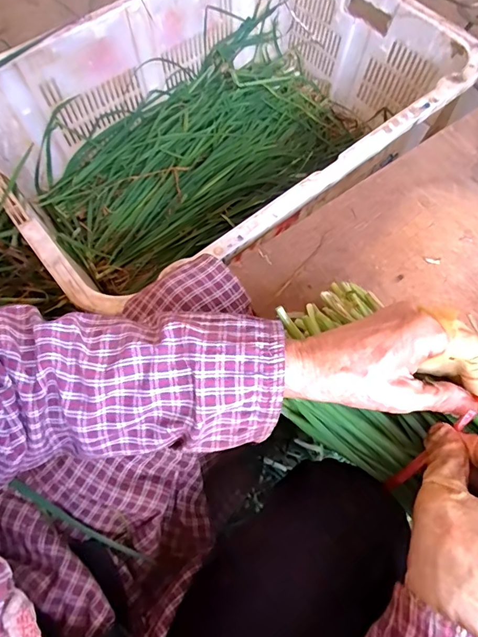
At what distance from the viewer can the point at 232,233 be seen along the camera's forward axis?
1.505 feet

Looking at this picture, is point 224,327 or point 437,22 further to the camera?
point 437,22

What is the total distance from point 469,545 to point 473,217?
13.96 inches

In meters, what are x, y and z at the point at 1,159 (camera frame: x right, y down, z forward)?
(-0.369, -0.247, 0.615)

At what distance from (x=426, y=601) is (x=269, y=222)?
0.358 metres

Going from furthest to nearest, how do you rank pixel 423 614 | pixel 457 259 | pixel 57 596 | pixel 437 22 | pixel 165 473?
pixel 437 22 > pixel 457 259 > pixel 165 473 > pixel 57 596 > pixel 423 614

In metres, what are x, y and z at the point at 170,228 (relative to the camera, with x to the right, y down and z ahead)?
(-0.117, -0.155, 0.692)

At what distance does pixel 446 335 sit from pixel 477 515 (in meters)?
0.100

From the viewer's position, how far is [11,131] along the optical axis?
0.637 meters

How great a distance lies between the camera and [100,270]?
67.1cm

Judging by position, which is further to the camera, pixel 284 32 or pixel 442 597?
pixel 284 32

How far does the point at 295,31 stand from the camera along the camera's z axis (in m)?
0.788

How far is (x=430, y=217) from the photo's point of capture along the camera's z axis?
0.456 m

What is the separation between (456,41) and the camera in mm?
586

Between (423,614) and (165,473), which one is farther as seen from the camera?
(165,473)

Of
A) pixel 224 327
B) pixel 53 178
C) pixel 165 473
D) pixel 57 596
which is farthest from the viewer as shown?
pixel 53 178

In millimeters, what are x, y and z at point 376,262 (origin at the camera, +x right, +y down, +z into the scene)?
(144, -60, 435)

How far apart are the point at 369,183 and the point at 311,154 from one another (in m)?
0.304

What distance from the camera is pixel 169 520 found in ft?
1.353

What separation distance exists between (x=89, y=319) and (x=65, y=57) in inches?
20.38

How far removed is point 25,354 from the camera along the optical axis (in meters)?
0.278

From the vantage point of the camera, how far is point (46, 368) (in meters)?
0.270

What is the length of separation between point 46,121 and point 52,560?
0.634 metres
